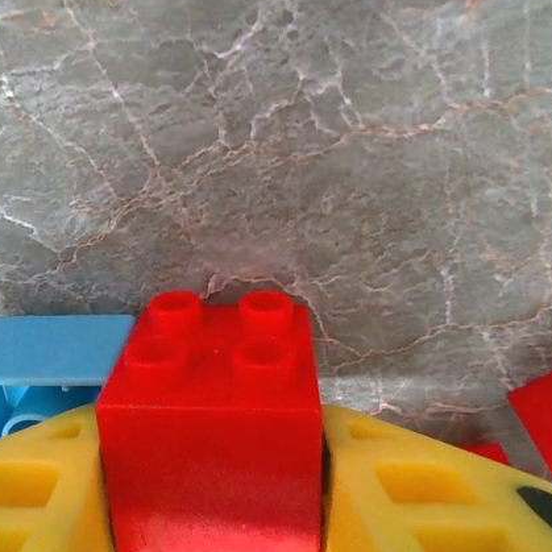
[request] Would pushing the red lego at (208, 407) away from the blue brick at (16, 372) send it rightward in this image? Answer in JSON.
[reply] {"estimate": "yes"}
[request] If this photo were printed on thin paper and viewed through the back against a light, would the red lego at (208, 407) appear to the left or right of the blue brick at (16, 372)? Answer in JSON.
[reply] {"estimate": "left"}
